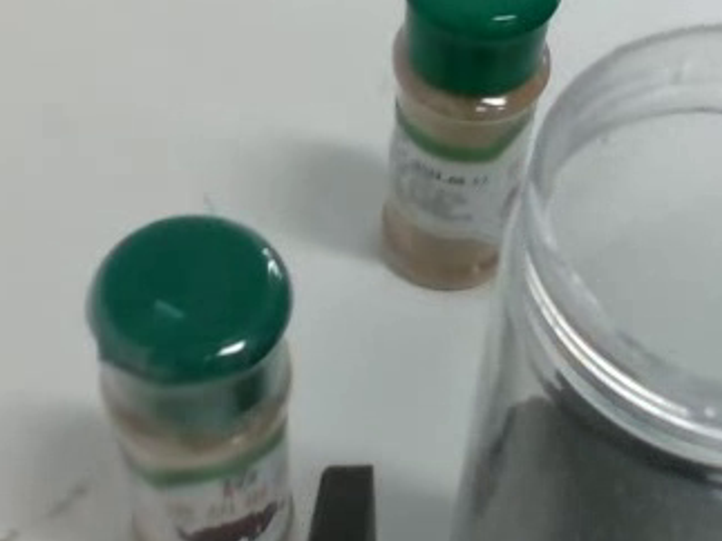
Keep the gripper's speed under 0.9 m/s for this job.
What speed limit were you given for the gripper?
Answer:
0.9 m/s
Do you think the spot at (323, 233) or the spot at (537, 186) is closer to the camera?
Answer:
the spot at (537, 186)
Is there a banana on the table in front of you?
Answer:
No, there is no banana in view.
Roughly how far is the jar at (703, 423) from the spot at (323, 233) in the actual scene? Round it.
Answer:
0.23 meters
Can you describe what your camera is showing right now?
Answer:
I see two small shaker bottles with green caps and brownish contents on a white surface, beside a large open clear container with something dark inside.
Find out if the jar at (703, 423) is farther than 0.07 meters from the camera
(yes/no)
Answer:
yes
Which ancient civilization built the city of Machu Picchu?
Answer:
The Inca civilization built Machu Picchu.
